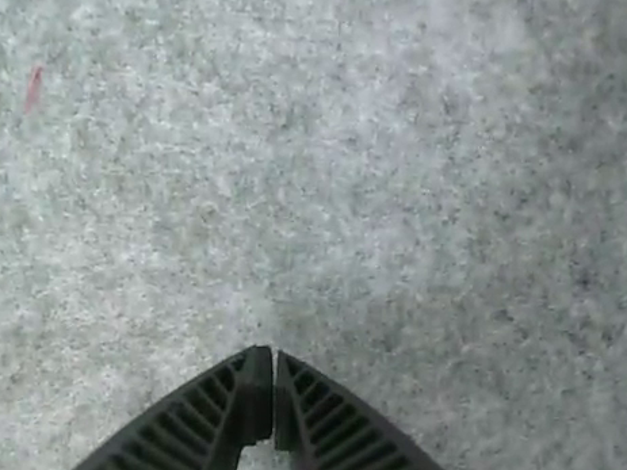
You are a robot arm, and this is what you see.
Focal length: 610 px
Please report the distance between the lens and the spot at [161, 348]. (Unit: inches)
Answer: About 5.5 in.
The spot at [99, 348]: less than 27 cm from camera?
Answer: Yep.
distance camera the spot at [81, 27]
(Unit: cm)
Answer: About 15.2 cm.
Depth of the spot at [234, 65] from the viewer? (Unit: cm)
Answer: About 14.8 cm.
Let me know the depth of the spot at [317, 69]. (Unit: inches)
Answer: About 5.8 in.
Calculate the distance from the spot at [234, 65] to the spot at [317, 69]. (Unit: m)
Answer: About 0.020 m.
